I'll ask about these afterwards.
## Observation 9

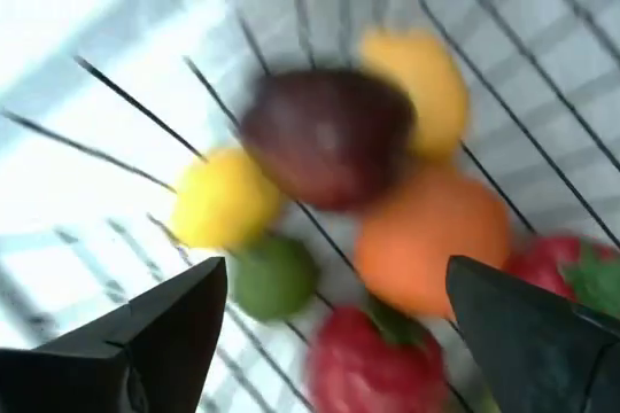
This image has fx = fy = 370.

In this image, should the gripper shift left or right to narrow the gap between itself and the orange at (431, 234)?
right
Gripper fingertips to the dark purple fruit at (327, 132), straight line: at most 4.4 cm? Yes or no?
no
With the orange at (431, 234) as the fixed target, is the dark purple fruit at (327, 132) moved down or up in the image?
down
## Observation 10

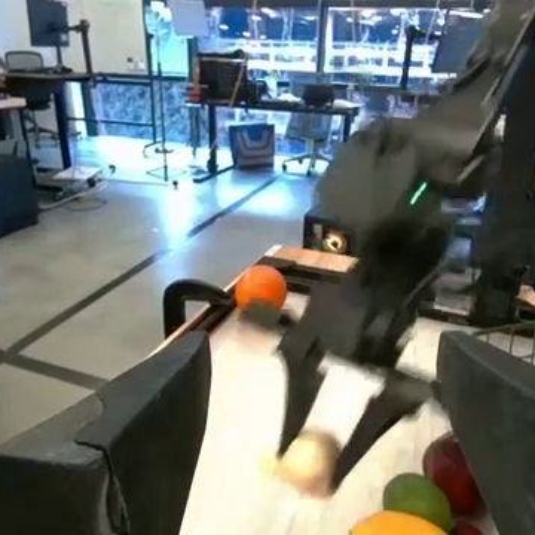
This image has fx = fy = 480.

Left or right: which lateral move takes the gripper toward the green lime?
right
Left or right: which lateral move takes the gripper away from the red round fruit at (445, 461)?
left
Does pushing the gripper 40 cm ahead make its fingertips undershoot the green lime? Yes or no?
no
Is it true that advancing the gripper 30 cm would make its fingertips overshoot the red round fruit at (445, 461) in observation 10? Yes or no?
yes
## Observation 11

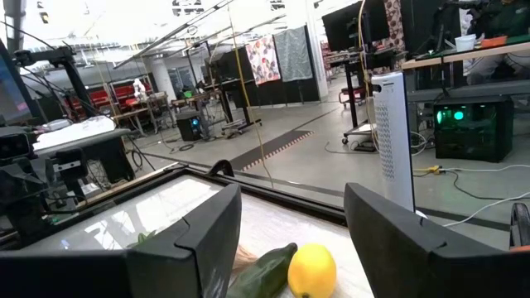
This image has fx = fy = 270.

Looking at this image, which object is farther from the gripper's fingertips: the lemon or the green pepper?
green pepper
